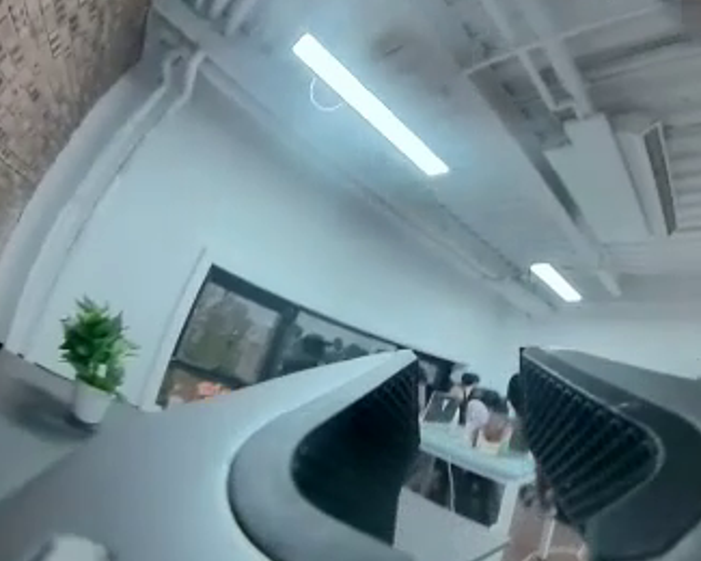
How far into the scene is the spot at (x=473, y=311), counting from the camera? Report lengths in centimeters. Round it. Approximately 519 centimeters
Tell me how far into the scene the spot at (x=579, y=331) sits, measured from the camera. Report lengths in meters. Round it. Approximately 4.37 meters
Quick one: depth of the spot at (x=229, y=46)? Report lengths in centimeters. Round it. Approximately 210 centimeters
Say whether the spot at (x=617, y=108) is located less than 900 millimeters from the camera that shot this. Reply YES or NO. NO
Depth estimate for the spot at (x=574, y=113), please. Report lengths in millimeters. Approximately 1660 millimeters
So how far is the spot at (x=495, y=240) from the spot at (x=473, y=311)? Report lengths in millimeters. Approximately 1471 millimeters
